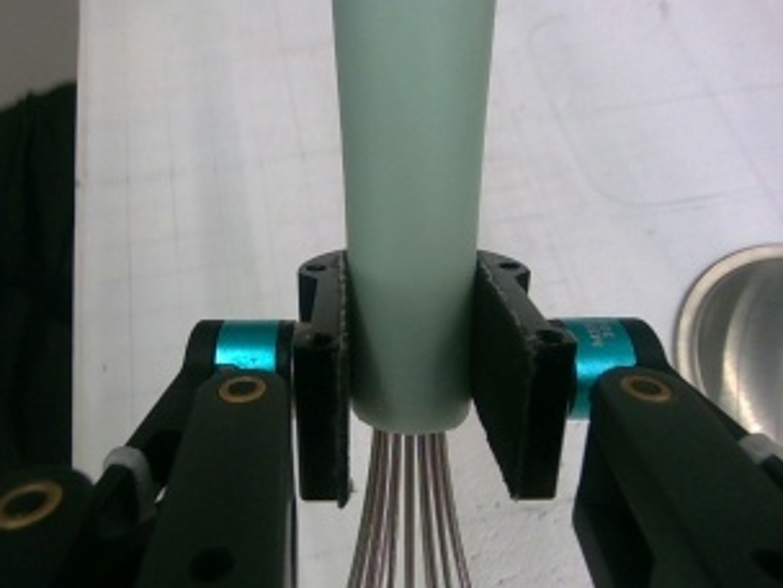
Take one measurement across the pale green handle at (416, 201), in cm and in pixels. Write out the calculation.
Physical span ≈ 2.1 cm
Endpoints: (346, 201), (477, 201)
Span in the image = 477 - 346 = 131 px
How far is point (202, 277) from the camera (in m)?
0.276
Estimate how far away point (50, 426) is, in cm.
35.8
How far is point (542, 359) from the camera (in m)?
0.072
